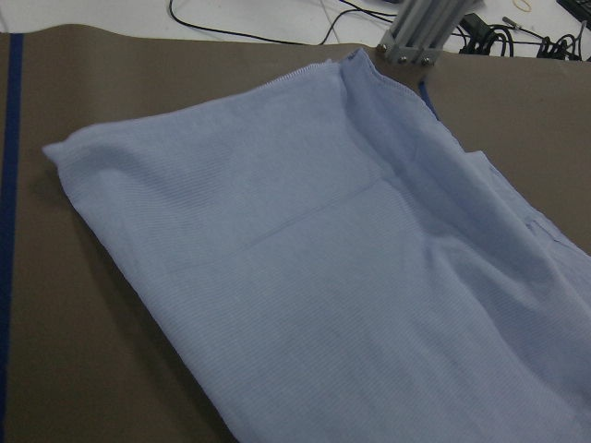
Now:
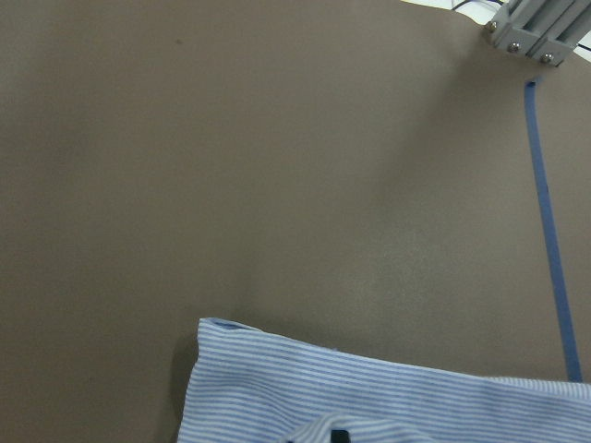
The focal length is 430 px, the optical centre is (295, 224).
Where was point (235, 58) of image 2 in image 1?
[222, 130]
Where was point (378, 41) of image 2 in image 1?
[311, 84]
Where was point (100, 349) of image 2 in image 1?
[242, 372]
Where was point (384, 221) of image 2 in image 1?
[374, 217]
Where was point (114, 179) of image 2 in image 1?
[188, 253]
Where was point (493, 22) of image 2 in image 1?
[383, 45]
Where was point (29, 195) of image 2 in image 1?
[135, 287]
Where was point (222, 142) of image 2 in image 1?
[245, 199]
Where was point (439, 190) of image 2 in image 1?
[397, 182]
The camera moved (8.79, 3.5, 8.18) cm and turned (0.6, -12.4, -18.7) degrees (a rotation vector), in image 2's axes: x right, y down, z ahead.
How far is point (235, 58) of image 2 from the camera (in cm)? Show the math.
Match in image 1: (222, 130)
Lens distortion: small
Without the rotation = (222, 130) rotated by (-0.6, 12.4, 18.7) degrees = (347, 132)
Disparity in x = 347 − 235 = 112 px
Pixels from centre = 347 − 295 = 52 px
Depth = (focal length × move right − pixels from centre × move ahead) ÷ disparity = (430 × 8.79 − 52 × 8.18) ÷ 112 = (3779.7 − 425.36) ÷ 112 = 3354.34 ÷ 112 = 29.9 cm
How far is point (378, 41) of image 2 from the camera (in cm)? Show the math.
Match in image 1: (311, 84)
Lens distortion: small
Without the rotation = (311, 84) rotated by (-0.6, 12.4, 18.7) degrees = (451, 111)
Disparity in x = 451 − 378 = 73 px
Pixels from centre = 451 − 295 = 156 px
Depth = (focal length × move right − pixels from centre × move ahead) ÷ disparity = (430 × 8.79 − 156 × 8.18) ÷ 73 = (3779.7 − 1276.08) ÷ 73 = 2503.62 ÷ 73 = 34.3 cm
